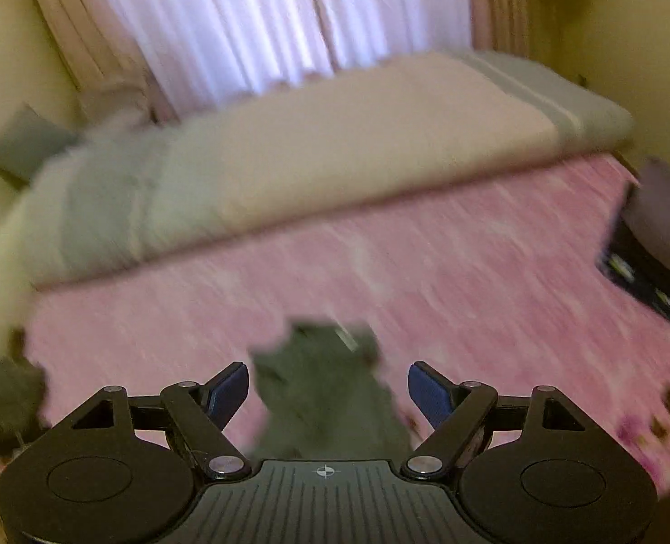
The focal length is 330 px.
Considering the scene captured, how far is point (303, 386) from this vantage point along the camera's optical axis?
1.439 ft

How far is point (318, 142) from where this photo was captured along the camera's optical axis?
80.6 centimetres

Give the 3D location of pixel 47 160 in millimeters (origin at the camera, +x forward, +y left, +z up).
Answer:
(1031, 1263, 519)

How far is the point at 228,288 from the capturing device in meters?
0.702

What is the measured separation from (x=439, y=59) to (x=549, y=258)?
91.1 cm

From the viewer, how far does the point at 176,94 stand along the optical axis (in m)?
1.409

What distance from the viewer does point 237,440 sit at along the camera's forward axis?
18.97 inches

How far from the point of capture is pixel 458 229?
66.3 cm

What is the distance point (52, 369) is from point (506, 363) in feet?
3.540

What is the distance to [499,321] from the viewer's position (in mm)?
514

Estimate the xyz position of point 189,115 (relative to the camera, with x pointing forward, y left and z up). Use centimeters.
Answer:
(150.5, 74.4, 82.8)

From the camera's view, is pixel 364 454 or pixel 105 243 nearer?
pixel 364 454

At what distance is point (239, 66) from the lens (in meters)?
1.369

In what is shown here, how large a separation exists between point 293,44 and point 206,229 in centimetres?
113.7

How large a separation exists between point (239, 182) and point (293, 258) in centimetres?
24.7

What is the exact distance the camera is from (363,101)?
90.7 centimetres

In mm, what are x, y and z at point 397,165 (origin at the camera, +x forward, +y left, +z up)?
(709, -138, 235)

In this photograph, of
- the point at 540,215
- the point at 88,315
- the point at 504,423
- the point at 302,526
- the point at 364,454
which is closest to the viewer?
the point at 302,526

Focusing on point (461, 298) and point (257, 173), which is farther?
point (257, 173)

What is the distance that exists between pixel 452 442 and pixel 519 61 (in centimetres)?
138.9

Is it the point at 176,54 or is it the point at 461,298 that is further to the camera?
the point at 176,54

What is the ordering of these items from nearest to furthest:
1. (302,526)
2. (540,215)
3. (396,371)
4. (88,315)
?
(302,526) → (396,371) → (540,215) → (88,315)

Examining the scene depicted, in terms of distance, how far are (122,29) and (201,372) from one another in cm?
165.5
